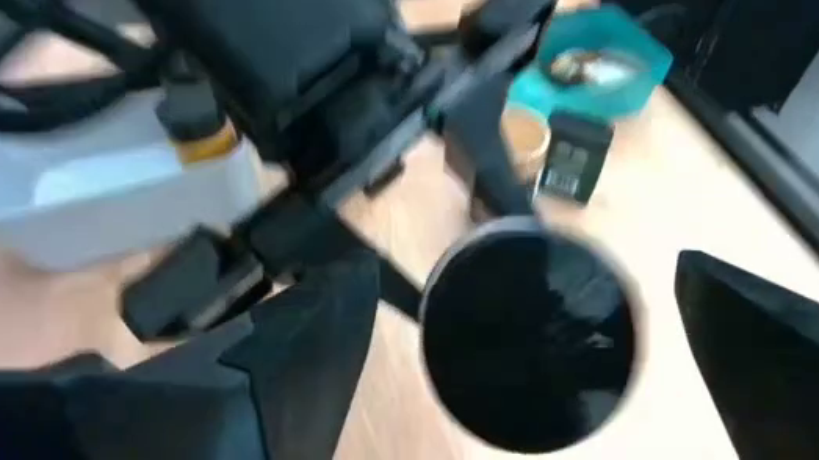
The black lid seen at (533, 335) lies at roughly 3.8 inches from the camera.
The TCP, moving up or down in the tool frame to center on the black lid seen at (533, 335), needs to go 0.2 inches down.
